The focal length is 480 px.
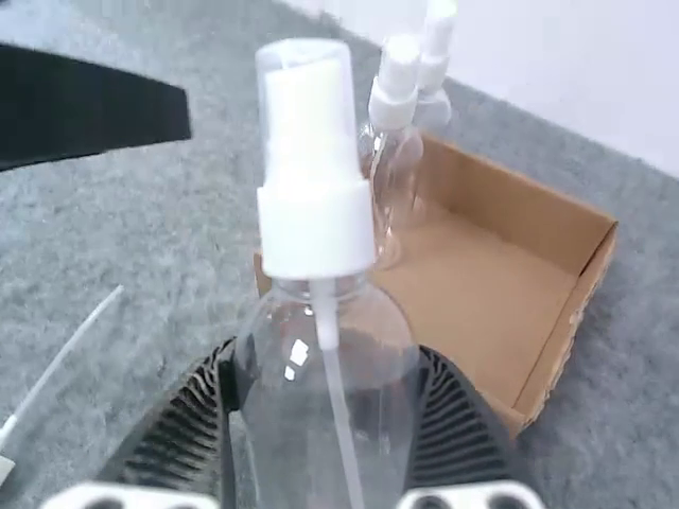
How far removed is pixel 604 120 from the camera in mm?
409

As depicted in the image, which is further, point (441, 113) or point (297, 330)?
point (441, 113)

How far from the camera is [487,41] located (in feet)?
1.396

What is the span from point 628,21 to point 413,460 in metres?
0.392

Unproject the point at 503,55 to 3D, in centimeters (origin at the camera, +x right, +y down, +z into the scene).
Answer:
(13.6, -17.7, 42.5)

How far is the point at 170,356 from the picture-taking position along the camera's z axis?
26.9 centimetres

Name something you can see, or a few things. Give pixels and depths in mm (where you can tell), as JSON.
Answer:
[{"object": "thin spray tube", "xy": [58, 360], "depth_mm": 266}, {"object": "clear bottle", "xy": [319, 351]}]

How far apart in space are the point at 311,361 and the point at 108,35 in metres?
0.498

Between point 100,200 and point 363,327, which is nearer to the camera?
point 363,327

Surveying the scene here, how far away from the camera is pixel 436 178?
1.140ft

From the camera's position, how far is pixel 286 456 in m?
0.113

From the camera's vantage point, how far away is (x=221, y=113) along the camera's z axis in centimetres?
40.8

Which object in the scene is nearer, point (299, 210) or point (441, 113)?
point (299, 210)

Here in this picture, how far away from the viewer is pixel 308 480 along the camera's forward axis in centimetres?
11.4

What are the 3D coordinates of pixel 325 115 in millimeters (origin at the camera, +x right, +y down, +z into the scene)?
(-5, -27, 91)

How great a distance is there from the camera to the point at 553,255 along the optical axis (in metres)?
0.329

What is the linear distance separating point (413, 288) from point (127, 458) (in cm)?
23.7

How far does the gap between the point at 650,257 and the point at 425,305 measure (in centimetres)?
17.4
